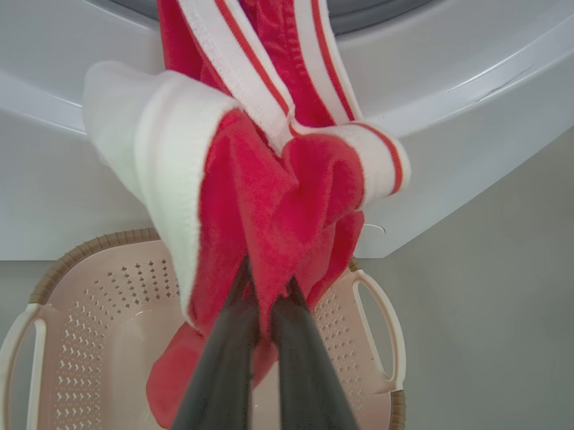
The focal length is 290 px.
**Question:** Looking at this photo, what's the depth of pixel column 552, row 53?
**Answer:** approx. 17.3 centimeters

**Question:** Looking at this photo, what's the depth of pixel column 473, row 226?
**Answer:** approx. 59.6 centimeters

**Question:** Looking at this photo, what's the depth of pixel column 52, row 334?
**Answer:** approx. 21.8 centimeters

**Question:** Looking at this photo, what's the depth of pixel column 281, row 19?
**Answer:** approx. 11.7 centimeters

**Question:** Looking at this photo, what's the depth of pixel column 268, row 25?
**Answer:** approx. 11.8 centimeters

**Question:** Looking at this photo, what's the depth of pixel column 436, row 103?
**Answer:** approx. 20.3 centimeters

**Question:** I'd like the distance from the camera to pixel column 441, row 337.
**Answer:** approx. 44.5 centimeters

